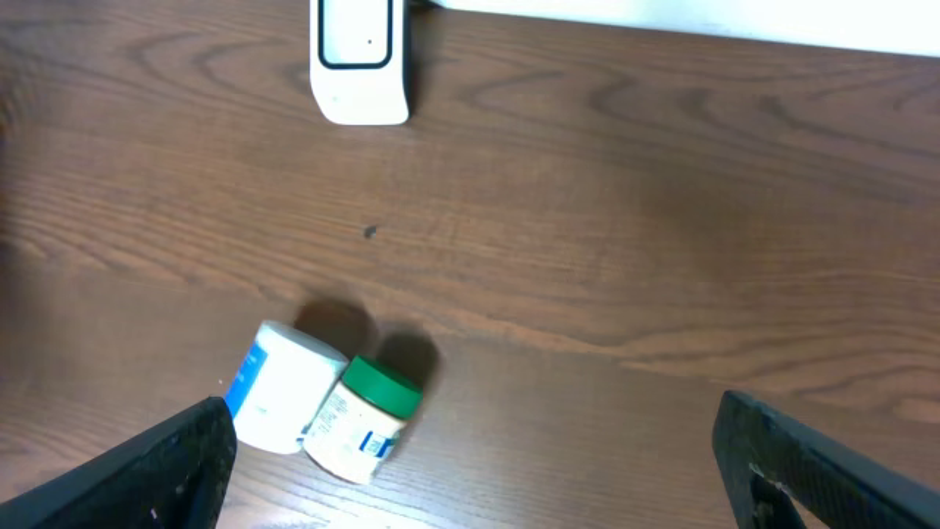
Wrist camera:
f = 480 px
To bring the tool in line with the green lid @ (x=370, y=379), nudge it left.
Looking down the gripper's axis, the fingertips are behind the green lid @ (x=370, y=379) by 234 millimeters.
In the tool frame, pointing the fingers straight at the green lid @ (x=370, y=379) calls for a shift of 77 millimeters to the left and 171 millimeters down.
